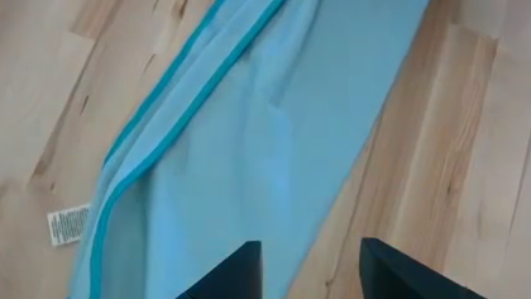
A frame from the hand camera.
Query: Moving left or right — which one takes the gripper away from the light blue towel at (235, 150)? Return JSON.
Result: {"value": "right"}
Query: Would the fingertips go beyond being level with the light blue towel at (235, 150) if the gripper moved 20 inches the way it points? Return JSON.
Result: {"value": true}
